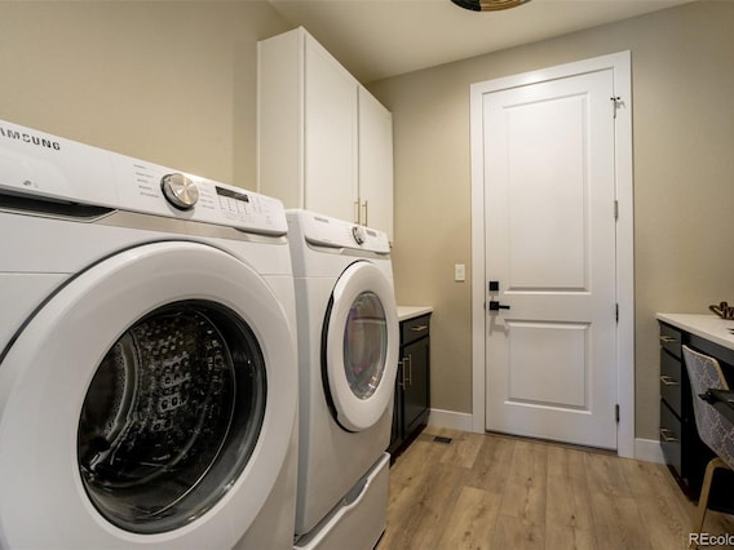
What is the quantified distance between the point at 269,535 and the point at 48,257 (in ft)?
2.22

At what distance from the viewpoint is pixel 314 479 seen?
93 centimetres

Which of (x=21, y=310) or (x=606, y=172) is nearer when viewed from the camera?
(x=21, y=310)

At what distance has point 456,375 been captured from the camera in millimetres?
2481

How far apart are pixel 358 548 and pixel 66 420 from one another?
3.60ft

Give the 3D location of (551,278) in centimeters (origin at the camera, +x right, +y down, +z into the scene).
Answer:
(113, 2, 225)

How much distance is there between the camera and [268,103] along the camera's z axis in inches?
72.3

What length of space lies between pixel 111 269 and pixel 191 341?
0.29 m

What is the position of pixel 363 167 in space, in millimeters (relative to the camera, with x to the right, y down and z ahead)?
(-22, -681, 2277)

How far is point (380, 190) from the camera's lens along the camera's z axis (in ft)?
8.19

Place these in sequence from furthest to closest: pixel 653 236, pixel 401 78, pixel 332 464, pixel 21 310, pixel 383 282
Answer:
pixel 401 78, pixel 653 236, pixel 383 282, pixel 332 464, pixel 21 310

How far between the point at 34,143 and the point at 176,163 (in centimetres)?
112

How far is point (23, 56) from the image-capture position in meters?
1.03

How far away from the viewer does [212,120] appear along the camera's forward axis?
5.37ft

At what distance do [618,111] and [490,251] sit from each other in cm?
105

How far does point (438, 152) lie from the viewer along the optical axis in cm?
257

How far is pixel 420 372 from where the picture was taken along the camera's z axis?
236 cm

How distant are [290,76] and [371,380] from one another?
1.49 meters

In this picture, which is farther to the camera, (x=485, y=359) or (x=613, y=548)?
(x=485, y=359)

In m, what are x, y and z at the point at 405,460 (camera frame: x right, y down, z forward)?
(0.21, 1.05, 2.05)

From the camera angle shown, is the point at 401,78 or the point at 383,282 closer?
the point at 383,282

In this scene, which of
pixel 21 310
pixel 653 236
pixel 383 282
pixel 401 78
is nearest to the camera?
pixel 21 310

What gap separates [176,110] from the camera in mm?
1479
